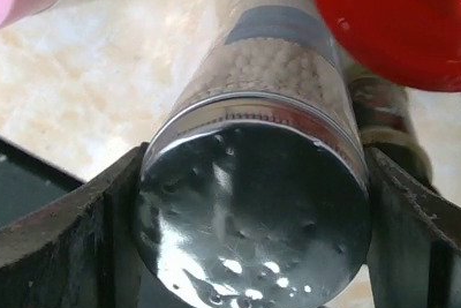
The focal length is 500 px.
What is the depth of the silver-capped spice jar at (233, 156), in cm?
11.6
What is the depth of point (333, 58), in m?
0.174
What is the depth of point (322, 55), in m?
0.162
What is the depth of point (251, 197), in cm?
10.9
